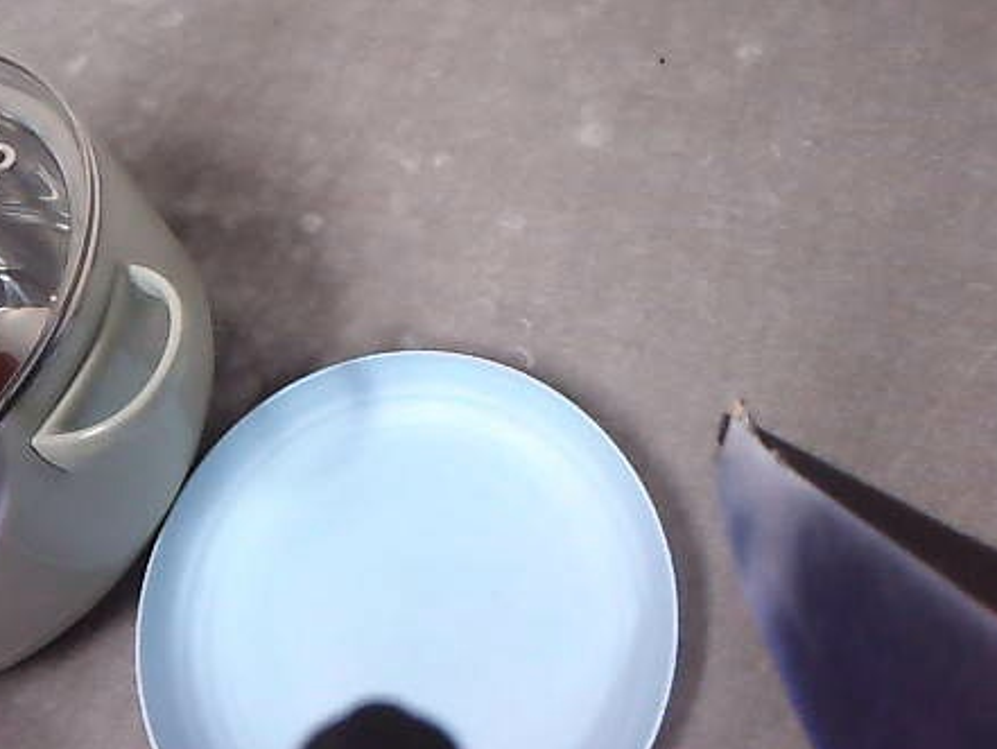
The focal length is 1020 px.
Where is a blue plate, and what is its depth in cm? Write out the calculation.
Pixel: (419, 535)
Edge pixels: (148, 571), (672, 571)
Apparent span = 672 - 148 = 524 px
True span ~ 19.8 cm
Depth = focal length * true span / apparent span = 1020 * 19.8 / 524 = 38.5 cm
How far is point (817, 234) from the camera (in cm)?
43.9
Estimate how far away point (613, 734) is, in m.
0.344
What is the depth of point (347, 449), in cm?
43.1
